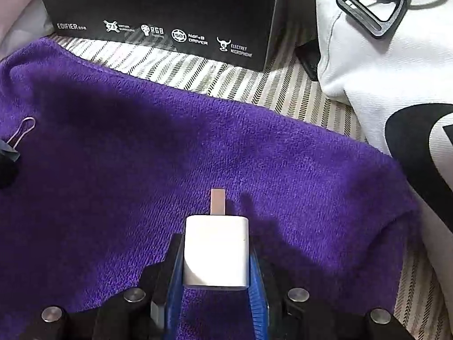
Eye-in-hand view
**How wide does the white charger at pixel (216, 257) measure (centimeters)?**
2.5 cm

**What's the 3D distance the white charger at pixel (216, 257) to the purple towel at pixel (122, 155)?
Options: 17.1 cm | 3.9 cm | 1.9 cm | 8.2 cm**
8.2 cm

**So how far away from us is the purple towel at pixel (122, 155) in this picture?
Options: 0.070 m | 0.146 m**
0.146 m

